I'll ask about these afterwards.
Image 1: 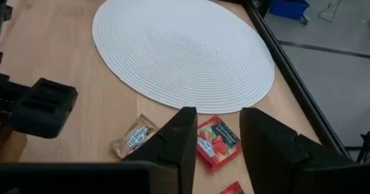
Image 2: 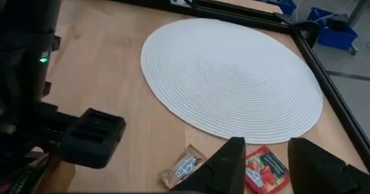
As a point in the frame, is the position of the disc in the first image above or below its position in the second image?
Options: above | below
above
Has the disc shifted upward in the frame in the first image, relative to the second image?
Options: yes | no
yes
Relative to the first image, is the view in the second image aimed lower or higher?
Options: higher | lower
higher
